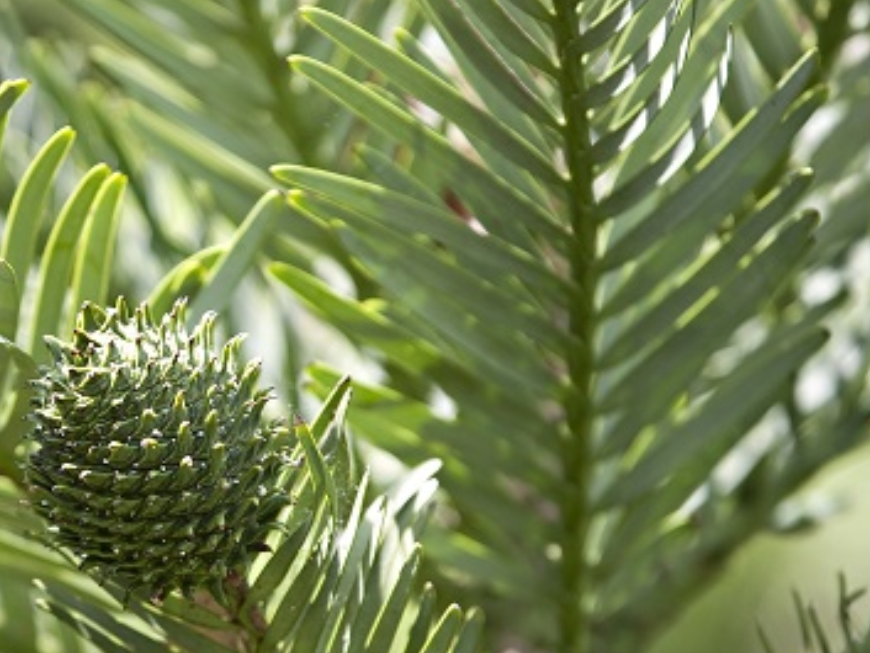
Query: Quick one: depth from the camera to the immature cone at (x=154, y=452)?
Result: 61.3 centimeters
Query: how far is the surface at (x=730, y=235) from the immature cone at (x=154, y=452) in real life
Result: 18.2 centimeters
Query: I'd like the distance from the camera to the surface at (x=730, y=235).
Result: 71.9 centimeters
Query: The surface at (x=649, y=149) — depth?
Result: 69.0 centimeters
